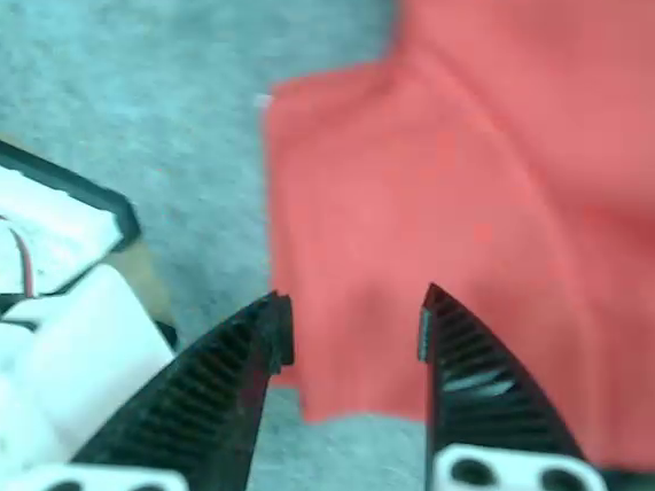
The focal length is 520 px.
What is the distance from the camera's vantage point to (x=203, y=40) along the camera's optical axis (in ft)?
0.45

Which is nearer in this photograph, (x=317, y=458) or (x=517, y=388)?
(x=517, y=388)

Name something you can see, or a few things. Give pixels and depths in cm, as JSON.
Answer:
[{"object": "red sleeve", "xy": [418, 197], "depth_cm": 15.1}]

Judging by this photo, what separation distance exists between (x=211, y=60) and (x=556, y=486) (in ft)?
0.41

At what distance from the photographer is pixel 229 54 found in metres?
0.14

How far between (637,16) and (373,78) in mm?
63

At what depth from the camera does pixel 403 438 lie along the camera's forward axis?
0.20 meters

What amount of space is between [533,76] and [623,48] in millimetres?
21

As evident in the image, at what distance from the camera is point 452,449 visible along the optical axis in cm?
8.1

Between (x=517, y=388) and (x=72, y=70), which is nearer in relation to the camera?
(x=517, y=388)

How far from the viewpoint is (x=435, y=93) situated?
0.447 feet

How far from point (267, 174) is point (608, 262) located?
0.10 m

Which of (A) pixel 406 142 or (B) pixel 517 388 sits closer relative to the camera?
(B) pixel 517 388

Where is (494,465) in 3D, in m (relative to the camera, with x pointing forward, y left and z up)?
(0.078, -0.025, -0.032)

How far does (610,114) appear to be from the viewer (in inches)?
5.29

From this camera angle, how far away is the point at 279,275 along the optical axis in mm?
169

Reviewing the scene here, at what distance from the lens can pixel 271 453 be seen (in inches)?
8.59

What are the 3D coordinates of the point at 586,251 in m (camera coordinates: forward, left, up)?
(0.153, -0.075, -0.002)
